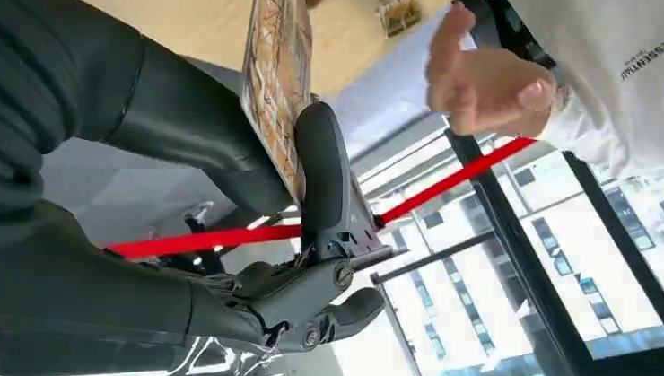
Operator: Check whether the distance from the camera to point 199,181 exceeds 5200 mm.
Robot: no
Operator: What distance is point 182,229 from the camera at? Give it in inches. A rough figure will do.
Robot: 138 in
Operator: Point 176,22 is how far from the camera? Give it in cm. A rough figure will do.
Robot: 40 cm
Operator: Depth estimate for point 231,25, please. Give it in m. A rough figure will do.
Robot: 0.44 m
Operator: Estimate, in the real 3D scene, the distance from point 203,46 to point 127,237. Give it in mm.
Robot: 3152 mm
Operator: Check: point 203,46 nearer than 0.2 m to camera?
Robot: no
